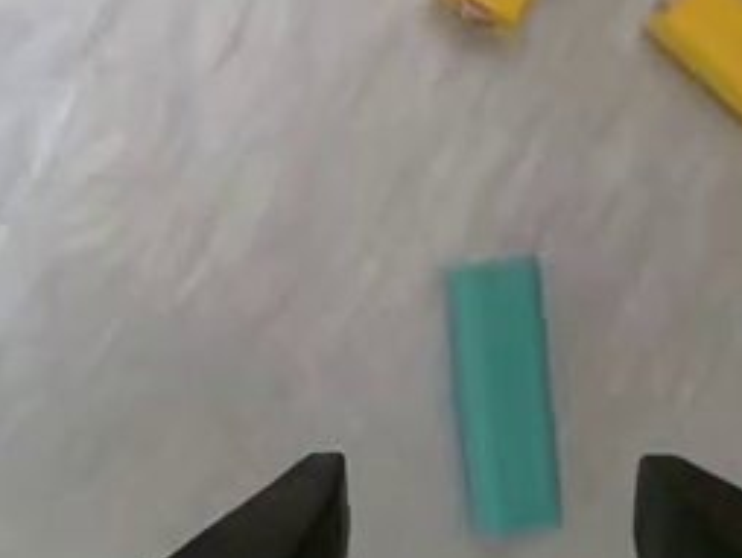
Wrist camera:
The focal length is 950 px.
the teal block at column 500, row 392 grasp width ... 1.1 inches
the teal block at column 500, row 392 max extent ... 3.0 inches
